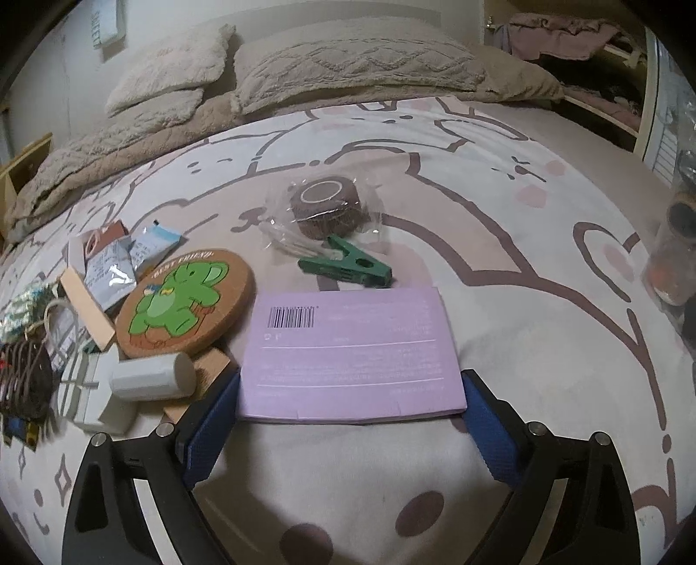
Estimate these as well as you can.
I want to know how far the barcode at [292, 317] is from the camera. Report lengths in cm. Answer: 12.5 cm.
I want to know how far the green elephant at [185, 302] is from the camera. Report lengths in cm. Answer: 13.3 cm.
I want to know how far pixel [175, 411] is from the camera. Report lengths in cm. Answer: 9.5 cm.
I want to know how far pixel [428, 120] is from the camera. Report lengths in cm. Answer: 35.7 cm.
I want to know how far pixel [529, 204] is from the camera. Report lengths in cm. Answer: 18.7 cm.
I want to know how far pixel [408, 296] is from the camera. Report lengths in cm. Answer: 12.9 cm.
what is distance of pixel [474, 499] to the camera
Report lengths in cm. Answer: 7.0 cm.
